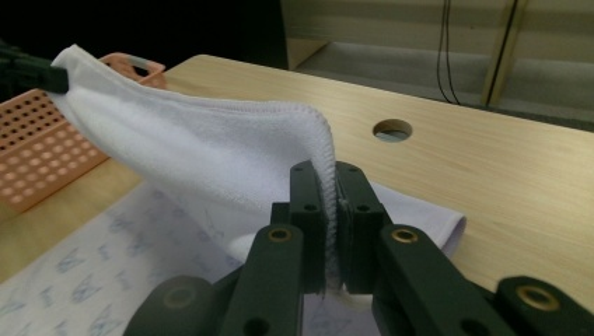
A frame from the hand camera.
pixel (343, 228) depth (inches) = 3.2
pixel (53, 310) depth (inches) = 11.4
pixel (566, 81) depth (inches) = 54.4
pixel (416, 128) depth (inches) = 15.0
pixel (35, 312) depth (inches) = 11.5
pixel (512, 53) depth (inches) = 47.2
